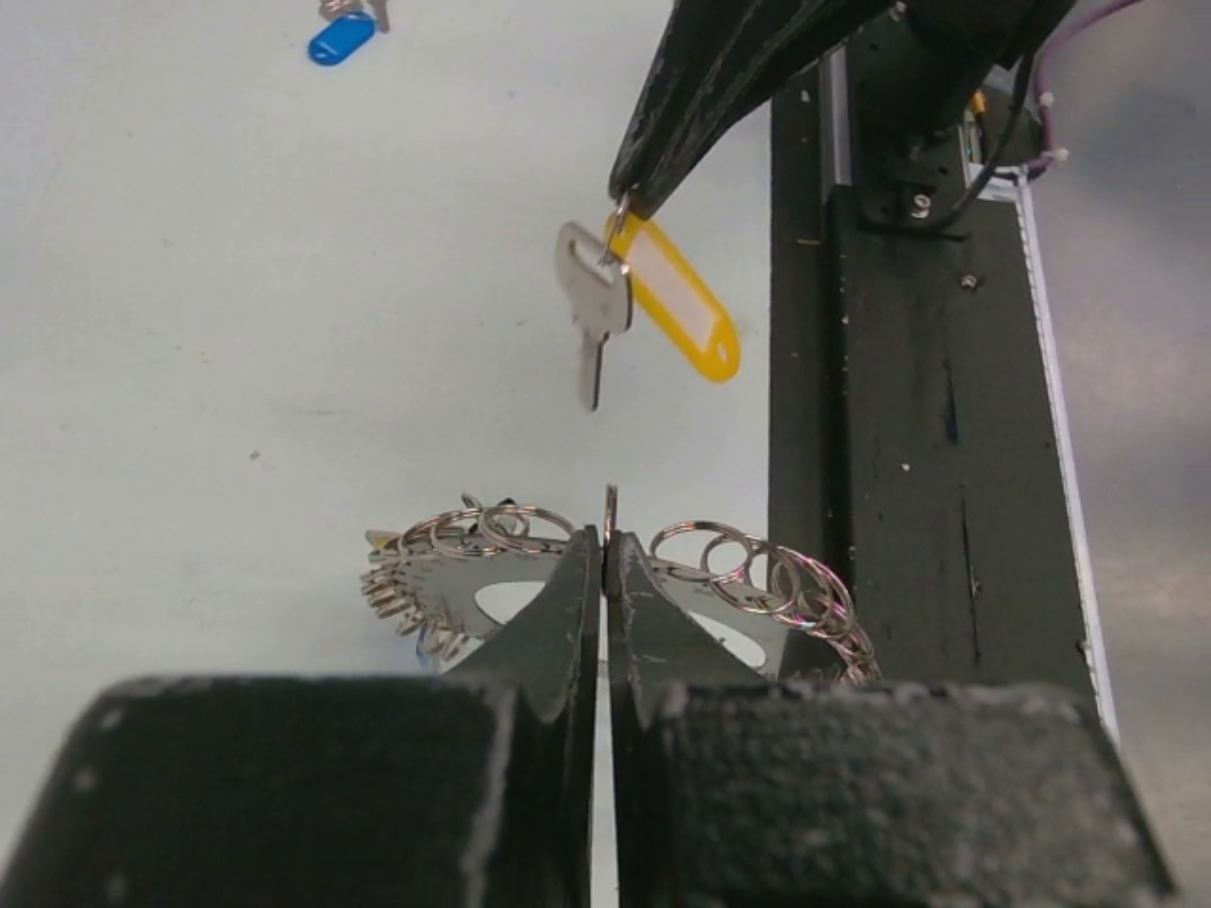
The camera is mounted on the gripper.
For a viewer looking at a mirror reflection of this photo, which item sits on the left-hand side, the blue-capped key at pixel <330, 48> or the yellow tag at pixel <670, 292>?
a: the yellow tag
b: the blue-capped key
a
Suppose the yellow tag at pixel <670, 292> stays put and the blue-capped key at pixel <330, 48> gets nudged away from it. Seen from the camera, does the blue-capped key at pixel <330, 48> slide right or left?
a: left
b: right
a
